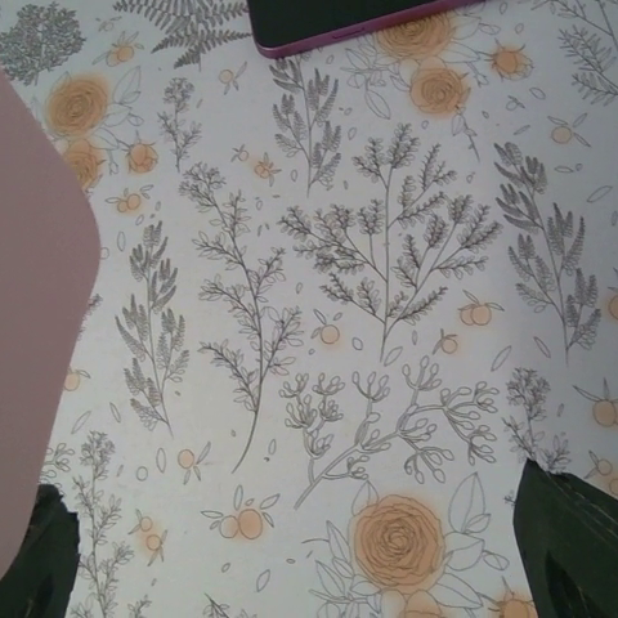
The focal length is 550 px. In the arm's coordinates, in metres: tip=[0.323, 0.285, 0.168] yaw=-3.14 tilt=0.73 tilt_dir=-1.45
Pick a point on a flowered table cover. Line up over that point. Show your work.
Flowered table cover: pixel (469, 224)
Going straight down, the gripper lands at: (350, 488)
Offset right in the image ≈ 0.060 m
Offset up in the image ≈ 0.121 m
Image right, in the arm's axes = (cos(yaw), sin(yaw)) = (cos(-3.14), sin(-3.14)) = (-1.000, -0.002)
Image up, in the arm's axes = (-sin(yaw), cos(yaw)) = (0.002, -1.000)
Move = offset right * image right + offset up * image up = 0.060 * (-1.000, -0.002) + 0.121 * (0.002, -1.000) = (-0.060, -0.121) m
Target = tip + move = (0.323, 0.285) + (-0.060, -0.121) = (0.263, 0.164) m
Length of the move = sqrt((-0.060)^2 + (-0.121)^2) = 0.135 m
Lined up already (within 0.02 m)? 0.135 >= 0.02, so no
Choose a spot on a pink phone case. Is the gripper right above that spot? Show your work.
Pink phone case: pixel (328, 35)
Going straight down, the gripper lands at: (350, 488)
Offset right in the image ≈ -0.005 m
Offset up in the image ≈ 0.233 m
Image right, in the arm's axes = (cos(yaw), sin(yaw)) = (cos(-3.14), sin(-3.14)) = (-1.000, -0.002)
Image up, in the arm's axes = (-sin(yaw), cos(yaw)) = (0.002, -1.000)
Move = offset right * image right + offset up * image up = -0.005 * (-1.000, -0.002) + 0.233 * (0.002, -1.000) = (0.005, -0.233) m
Target = tip + move = (0.323, 0.285) + (0.005, -0.233) = (0.328, 0.052) m
Length of the move = sqrt(0.005^2 + (-0.233)^2) = 0.233 m
Lined up (within 0.02 m)? 0.233 >= 0.02, so no
